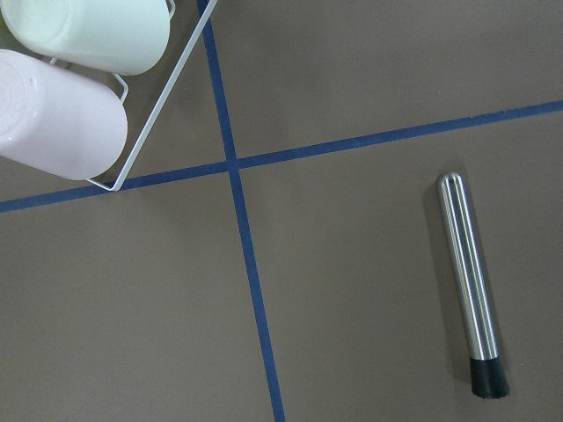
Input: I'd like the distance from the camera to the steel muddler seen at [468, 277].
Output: about 38.3cm
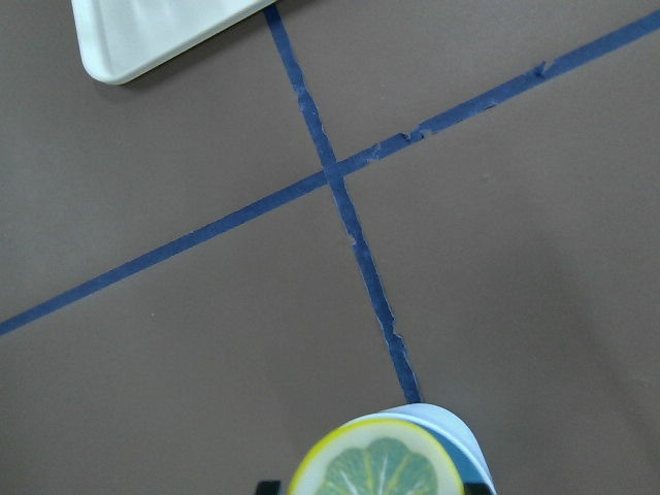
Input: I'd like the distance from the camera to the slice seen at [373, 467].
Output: about 17.3cm
